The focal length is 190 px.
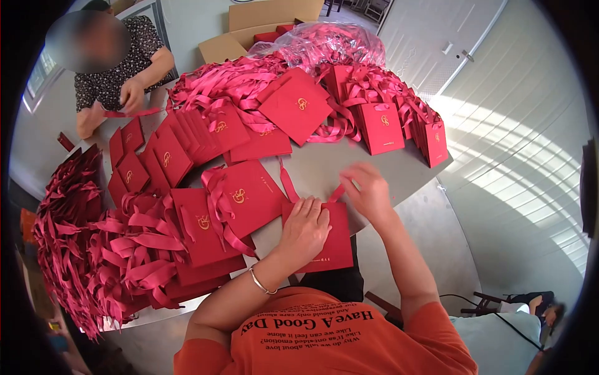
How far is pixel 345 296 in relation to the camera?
20.52 inches

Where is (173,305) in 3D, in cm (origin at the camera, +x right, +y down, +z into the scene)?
(-21.0, 18.6, 21.2)

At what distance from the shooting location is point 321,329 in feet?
0.738

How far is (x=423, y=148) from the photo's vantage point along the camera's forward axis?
20.47 inches

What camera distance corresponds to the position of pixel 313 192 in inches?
18.37

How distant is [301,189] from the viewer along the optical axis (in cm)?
45.7

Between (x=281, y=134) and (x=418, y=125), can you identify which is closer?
(x=281, y=134)

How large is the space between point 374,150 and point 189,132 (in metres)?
0.453

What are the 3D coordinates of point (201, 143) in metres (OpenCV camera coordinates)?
(-0.211, -0.096, 0.347)

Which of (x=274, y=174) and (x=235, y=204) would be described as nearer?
(x=235, y=204)

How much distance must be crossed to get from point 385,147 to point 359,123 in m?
0.098

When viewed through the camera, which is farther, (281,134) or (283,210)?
(281,134)

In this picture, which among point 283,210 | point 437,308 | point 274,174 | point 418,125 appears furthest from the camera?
point 418,125

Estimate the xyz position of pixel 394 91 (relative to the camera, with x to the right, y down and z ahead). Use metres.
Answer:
(0.298, -0.322, 0.520)

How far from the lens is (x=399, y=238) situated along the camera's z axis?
1.020 ft

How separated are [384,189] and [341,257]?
0.159m

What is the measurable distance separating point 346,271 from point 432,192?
4.747ft

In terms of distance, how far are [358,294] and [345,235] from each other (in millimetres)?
278

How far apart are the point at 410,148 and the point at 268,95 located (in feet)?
1.490

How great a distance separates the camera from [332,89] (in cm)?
51.1

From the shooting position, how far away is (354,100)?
473mm

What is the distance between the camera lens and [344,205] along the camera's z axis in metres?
0.400

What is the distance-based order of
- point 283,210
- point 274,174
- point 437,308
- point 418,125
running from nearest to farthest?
point 437,308 < point 283,210 < point 274,174 < point 418,125
